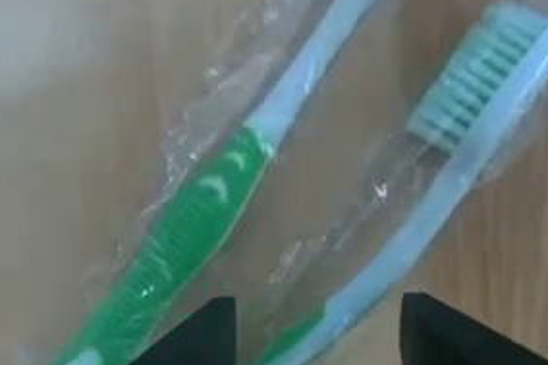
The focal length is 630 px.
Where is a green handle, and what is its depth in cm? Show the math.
Pixel: (193, 226)
Endpoints: (101, 359), (256, 136)
Apparent size = √((256 − 101)² + (359 − 136)²) = 272 px
Physical size ≈ 5.0 cm
Depth = focal length × physical size ÷ apparent size = 630 × 5.0 ÷ 272 = 11.6 cm
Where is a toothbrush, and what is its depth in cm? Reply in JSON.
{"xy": [516, 49], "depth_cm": 11.0}
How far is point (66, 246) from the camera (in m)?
0.117
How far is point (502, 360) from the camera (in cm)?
7.8
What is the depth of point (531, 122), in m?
0.120
